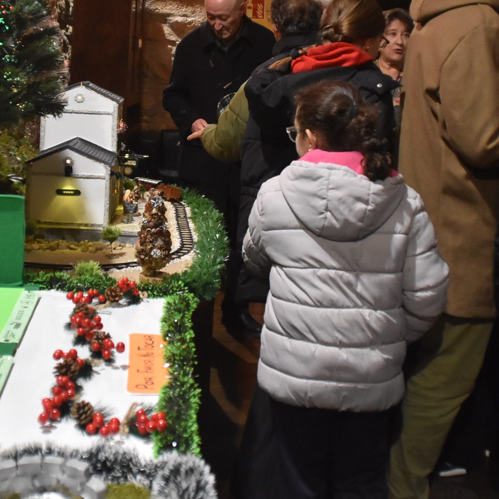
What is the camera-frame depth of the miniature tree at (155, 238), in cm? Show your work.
Opposite edges: (153, 189), (153, 276)
Physical size parallel to the image plane ~ 21.5 cm
Apparent size = 276 - 189 = 87 px
Focal length ~ 740 px
Depth = focal length * physical size / apparent size = 740 * 21.5 / 87 = 182.9 cm
